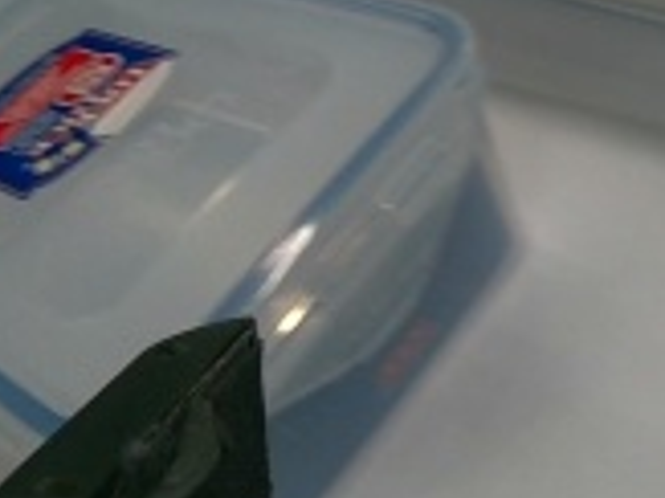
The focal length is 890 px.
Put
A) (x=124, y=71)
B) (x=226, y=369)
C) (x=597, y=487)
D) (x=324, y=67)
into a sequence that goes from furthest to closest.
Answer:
(x=124, y=71) → (x=324, y=67) → (x=597, y=487) → (x=226, y=369)

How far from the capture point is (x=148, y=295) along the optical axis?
17.9 cm

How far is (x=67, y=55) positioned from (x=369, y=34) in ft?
0.29

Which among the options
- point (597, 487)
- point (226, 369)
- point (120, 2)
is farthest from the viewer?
point (120, 2)

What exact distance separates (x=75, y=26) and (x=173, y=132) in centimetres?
7.2

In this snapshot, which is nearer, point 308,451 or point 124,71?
point 308,451

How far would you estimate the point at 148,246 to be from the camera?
18.7 centimetres

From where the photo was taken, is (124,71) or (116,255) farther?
(124,71)

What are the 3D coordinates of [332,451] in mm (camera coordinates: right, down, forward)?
(0, 46, 203)

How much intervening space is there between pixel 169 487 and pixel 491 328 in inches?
6.12

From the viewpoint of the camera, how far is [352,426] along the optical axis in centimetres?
20.6

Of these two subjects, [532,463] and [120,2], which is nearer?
[532,463]

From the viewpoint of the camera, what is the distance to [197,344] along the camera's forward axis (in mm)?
94

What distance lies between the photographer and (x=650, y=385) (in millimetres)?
193

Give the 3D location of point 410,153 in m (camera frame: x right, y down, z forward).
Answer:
(0.016, -0.019, 0.181)

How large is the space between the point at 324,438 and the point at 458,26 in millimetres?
95

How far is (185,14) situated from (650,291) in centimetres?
13.7

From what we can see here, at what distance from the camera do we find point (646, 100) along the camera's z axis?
0.25 m

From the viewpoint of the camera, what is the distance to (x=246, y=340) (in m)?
0.10

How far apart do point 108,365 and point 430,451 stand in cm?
7.7

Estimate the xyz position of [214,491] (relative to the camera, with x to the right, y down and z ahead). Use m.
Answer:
(-0.010, 0.022, 0.083)

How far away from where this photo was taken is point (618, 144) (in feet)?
0.80

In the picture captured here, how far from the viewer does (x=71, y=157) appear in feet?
0.71
